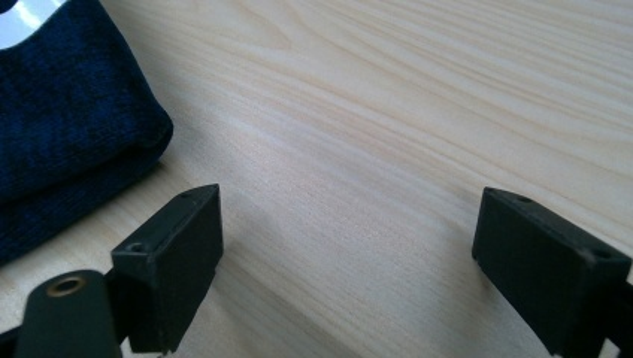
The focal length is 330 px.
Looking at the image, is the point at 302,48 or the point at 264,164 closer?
the point at 264,164

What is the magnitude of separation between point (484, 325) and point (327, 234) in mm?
54

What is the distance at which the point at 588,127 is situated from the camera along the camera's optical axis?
0.129 metres

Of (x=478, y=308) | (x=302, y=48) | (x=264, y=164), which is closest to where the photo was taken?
(x=478, y=308)

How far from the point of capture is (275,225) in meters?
0.110

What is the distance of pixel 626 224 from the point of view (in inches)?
4.34

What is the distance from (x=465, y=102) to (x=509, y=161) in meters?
0.031

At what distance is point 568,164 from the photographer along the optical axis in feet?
0.397

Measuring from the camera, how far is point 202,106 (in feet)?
0.437

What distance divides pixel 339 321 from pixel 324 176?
4.9 cm

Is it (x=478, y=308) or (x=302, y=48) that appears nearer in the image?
(x=478, y=308)

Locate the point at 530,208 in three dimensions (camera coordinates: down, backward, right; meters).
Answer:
(0.007, -0.073, 0.048)

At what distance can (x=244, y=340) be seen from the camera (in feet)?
0.303

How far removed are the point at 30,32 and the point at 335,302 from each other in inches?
6.82

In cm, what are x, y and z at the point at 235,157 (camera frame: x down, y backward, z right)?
(-0.8, -12.2, -3.0)

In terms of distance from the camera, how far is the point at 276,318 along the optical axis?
0.096m

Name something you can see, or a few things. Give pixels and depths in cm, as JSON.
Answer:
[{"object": "cloth", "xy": [58, 112], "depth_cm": 12.1}]

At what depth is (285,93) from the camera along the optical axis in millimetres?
137
